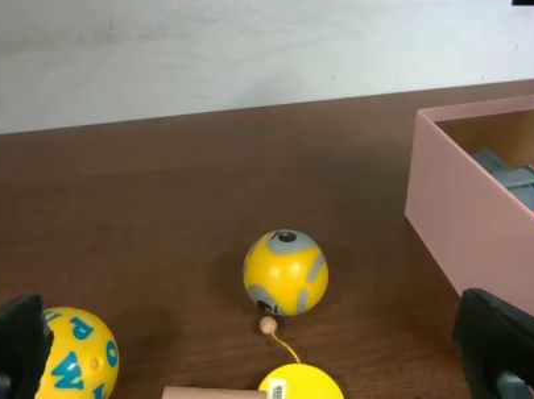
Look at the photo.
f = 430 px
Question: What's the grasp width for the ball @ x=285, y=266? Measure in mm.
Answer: About 55 millimetres, judging by the image.

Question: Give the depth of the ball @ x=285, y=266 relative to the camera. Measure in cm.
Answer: Estimated at 27.0 centimetres.

